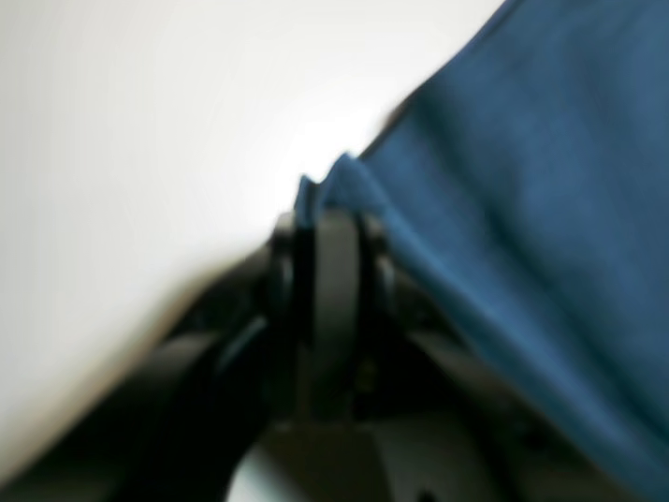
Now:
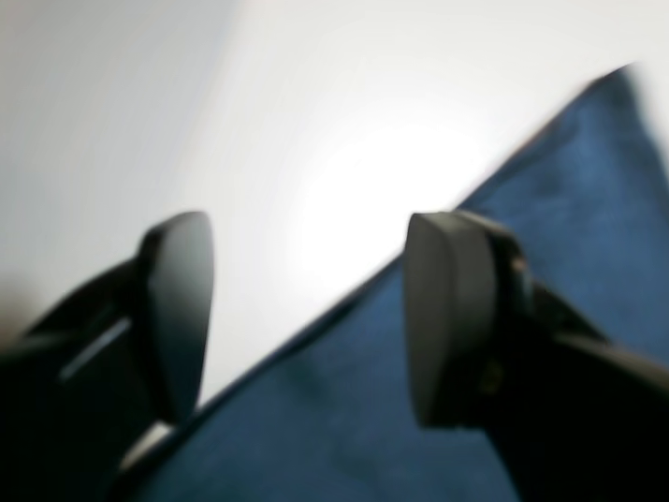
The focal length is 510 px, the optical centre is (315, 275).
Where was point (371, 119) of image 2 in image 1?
[118, 191]
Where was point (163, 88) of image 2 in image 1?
out of view
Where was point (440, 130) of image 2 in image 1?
[219, 180]
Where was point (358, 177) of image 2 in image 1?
[110, 271]
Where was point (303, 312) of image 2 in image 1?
hidden
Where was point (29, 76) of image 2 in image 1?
out of view
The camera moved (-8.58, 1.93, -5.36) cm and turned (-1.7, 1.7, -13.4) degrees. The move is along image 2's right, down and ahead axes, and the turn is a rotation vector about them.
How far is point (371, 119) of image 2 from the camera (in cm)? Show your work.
Same point in image 1: (118, 191)
Lens distortion: small
With the camera's turn undone = (118, 191) rotated by (1.7, -1.7, 13.4) degrees = (126, 128)
Parallax in x = 126 - 371 = -245 px
Pixels from centre = 126 - 315 = -189 px
Depth = (focal length * move right - pixels from centre * move ahead) / parallax = (510 * (-8.58) - (-189) * (-5.36)) / (-245) = (-4375.8 - 1013.04) / (-245) = -5388.84 / (-245) = 22.0 cm
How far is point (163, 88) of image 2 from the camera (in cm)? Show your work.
Same point in image 1: out of view, so can't triangulate
Depth ≈ 19.1 cm
